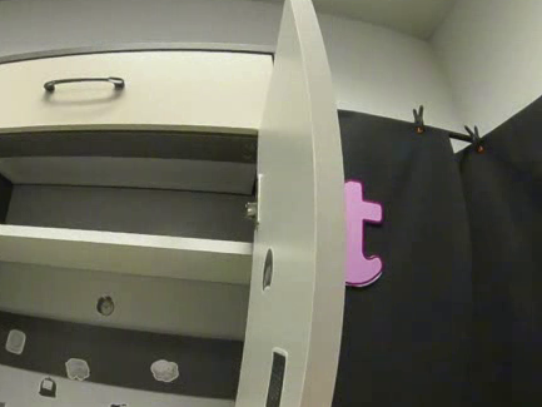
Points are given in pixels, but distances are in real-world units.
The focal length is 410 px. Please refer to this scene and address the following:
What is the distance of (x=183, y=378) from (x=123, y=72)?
47.4cm

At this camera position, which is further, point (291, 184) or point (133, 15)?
point (133, 15)

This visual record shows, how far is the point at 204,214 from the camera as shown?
1.976 feet

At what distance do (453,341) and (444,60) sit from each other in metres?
1.96

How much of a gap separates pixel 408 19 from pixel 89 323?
8.391 feet

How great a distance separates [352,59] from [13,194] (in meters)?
1.84

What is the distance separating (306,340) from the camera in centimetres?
14.4

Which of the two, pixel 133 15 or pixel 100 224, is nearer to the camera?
pixel 100 224

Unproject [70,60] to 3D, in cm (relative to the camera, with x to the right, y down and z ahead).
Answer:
(-24.9, -23.0, 46.7)

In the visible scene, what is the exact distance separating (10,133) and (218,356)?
0.44 metres

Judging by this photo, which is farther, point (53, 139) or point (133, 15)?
point (133, 15)

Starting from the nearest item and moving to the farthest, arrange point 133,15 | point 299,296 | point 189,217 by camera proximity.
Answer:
point 299,296, point 189,217, point 133,15

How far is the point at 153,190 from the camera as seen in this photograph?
0.61 metres

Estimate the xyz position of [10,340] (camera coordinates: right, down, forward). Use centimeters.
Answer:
(-38.5, 23.3, 48.2)

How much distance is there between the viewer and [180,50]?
494 millimetres

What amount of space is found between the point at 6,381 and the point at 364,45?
2268mm

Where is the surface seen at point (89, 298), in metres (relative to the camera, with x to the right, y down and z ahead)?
(-0.259, 0.156, 0.524)

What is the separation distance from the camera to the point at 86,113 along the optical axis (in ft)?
1.40

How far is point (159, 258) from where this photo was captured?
0.44 metres

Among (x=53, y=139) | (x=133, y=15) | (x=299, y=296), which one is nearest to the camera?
(x=299, y=296)

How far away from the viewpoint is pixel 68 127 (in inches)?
16.55

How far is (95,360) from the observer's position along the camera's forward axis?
0.49m

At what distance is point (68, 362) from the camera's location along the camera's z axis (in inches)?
19.03
